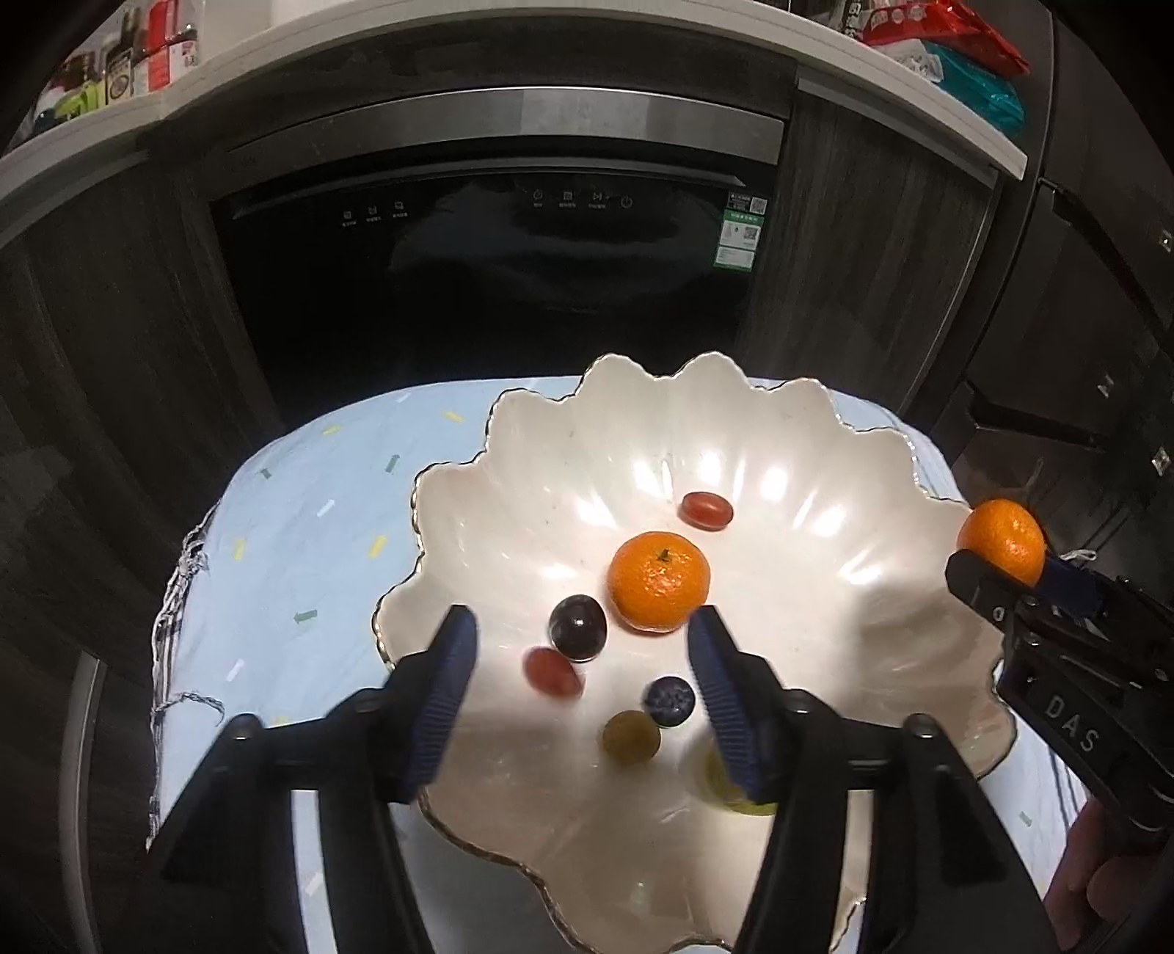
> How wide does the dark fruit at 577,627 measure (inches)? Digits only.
1.0
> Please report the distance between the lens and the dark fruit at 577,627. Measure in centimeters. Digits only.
18.1
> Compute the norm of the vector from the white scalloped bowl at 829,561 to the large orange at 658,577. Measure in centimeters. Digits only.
11.7
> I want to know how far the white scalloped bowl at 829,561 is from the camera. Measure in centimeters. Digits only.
22.7
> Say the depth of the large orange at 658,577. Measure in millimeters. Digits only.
185
